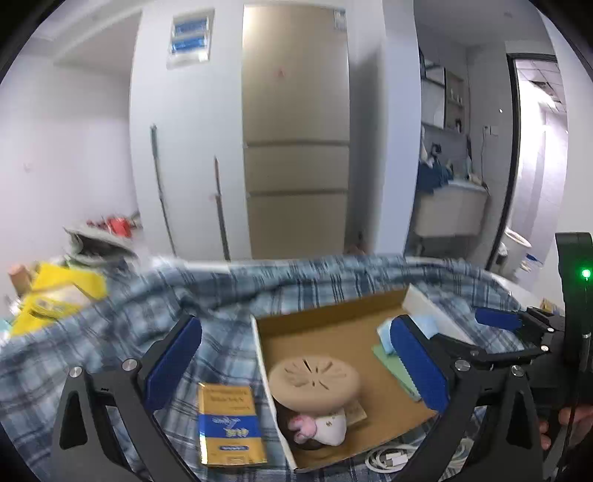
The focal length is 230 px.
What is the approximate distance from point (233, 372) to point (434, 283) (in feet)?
1.268

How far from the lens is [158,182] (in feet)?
4.677

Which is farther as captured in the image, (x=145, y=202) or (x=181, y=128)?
(x=145, y=202)

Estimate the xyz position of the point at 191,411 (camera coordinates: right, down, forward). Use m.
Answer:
(-0.110, 0.169, 0.176)

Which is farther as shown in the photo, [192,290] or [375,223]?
[375,223]

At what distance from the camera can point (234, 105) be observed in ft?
4.215

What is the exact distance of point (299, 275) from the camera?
407 millimetres

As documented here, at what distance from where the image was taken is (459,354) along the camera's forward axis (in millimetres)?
118

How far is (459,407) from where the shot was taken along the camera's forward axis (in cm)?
4.2

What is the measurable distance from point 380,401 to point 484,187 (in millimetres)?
1965

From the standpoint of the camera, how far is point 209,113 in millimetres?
1280

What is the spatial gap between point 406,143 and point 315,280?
117.1 centimetres

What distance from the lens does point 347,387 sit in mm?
160

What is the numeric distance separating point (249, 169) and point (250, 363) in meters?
0.963

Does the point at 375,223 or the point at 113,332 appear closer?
the point at 113,332

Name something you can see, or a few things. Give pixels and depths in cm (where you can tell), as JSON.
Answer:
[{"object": "light blue wipes pack", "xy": [423, 326]}, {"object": "white cable", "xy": [389, 458]}, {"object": "shallow cardboard box", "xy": [326, 315], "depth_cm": 29.4}, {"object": "fridge", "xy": [297, 148], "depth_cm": 102.3}, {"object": "tan round cushion", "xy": [313, 379], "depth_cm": 17.0}]

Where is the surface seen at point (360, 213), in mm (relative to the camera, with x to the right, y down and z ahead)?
(469, -272, 1621)

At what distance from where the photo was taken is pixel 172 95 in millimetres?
1161
